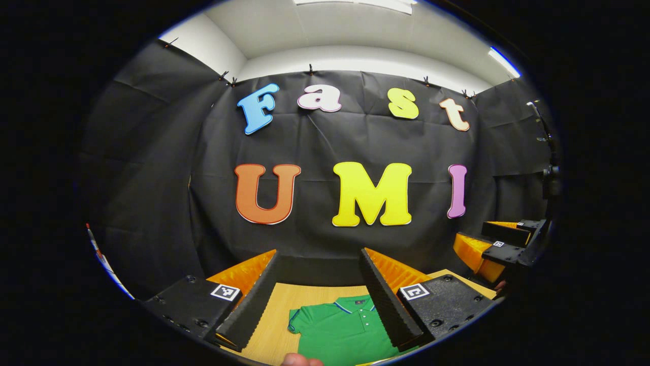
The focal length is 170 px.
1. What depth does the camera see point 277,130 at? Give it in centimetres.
Approximately 68.8 centimetres.
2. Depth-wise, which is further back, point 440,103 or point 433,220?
Point 440,103.
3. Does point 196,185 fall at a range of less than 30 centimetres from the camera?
Nope.
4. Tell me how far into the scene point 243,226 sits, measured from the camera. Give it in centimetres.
Approximately 60.1 centimetres.
